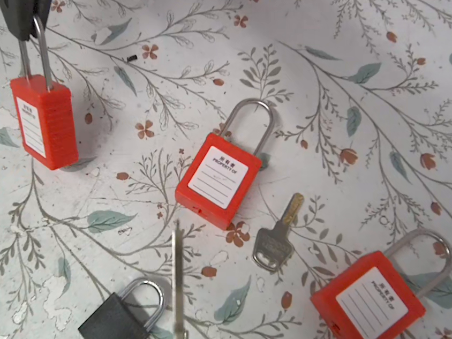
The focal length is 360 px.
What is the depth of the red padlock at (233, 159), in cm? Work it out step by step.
True span ~ 3.8 cm
Opposite edges: (204, 142), (256, 173)
Apparent span = sqrt((256 - 204)**2 + (173 - 142)**2) = 61 px
Depth = focal length * true span / apparent span = 360 * 3.8 / 61 = 22.4 cm
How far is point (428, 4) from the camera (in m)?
0.29
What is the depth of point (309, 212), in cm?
23.7
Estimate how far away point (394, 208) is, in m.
0.24
